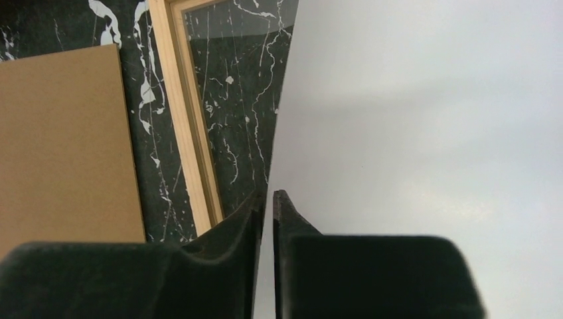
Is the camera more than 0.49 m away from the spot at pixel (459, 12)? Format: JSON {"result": false}
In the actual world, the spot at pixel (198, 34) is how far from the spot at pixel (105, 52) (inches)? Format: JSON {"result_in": 3.6}
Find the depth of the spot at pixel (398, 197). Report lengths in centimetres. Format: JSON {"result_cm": 22.5}
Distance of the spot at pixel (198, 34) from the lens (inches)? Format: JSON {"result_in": 9.5}
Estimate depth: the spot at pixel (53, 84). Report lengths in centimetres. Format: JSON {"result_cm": 27.5}
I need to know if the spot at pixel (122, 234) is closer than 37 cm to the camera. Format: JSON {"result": true}
